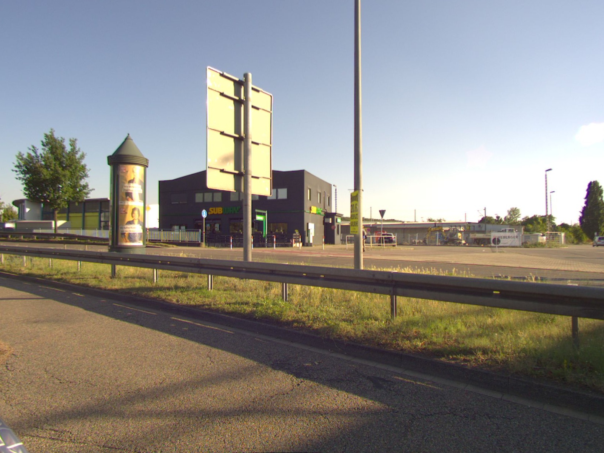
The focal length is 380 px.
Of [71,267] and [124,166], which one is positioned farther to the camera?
[124,166]

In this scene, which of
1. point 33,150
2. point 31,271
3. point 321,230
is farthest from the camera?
point 321,230

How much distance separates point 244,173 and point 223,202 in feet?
101

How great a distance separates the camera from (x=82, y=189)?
34.5 meters

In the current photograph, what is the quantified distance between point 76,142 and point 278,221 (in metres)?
20.4

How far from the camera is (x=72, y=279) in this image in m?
9.93

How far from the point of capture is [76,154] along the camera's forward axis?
34.3 m

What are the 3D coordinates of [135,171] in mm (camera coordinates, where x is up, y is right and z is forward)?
(2310, -7254, 16013)

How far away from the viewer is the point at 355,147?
329 inches

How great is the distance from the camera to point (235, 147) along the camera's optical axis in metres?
10.1

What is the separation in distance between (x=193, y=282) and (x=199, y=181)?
33.5 m

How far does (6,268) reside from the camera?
41.4 feet

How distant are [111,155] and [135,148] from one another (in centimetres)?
104

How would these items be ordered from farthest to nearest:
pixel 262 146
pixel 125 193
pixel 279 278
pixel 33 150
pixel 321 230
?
pixel 321 230 → pixel 33 150 → pixel 125 193 → pixel 262 146 → pixel 279 278

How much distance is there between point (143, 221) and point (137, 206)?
707 millimetres

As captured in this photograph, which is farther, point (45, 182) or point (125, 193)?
point (45, 182)

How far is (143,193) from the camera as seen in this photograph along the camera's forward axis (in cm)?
1642

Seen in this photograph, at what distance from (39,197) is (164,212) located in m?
12.3

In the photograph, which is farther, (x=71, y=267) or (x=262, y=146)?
(x=71, y=267)

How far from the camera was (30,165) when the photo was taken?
32.5m

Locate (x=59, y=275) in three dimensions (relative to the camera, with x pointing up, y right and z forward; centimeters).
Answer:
(-138, -708, 1063)

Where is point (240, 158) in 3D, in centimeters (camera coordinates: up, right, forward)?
(182, -170, 1029)

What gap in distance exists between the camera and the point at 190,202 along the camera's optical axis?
41.4 m
